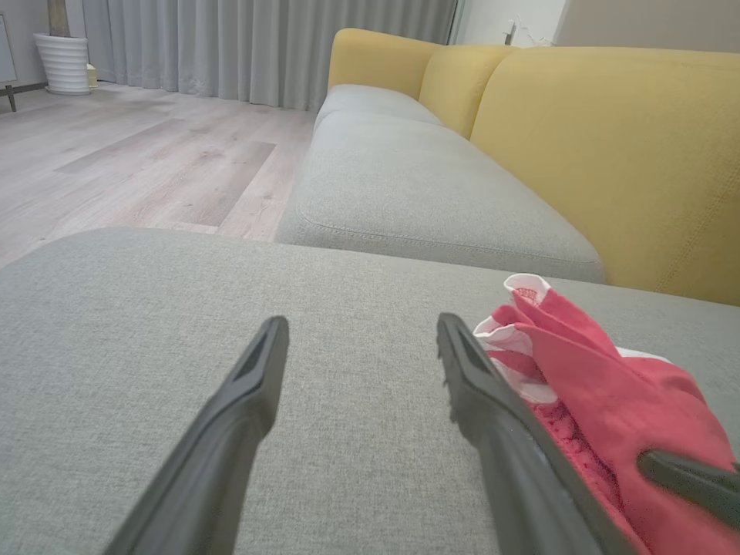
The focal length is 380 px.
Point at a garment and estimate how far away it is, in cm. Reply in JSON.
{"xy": [615, 401], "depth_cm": 15.8}
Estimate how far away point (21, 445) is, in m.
0.184
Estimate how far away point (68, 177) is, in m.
1.380
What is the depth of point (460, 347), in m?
0.091
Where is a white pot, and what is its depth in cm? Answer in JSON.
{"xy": [63, 52], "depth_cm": 247.1}
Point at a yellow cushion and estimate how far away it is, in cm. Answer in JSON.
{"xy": [684, 147], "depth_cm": 56.4}
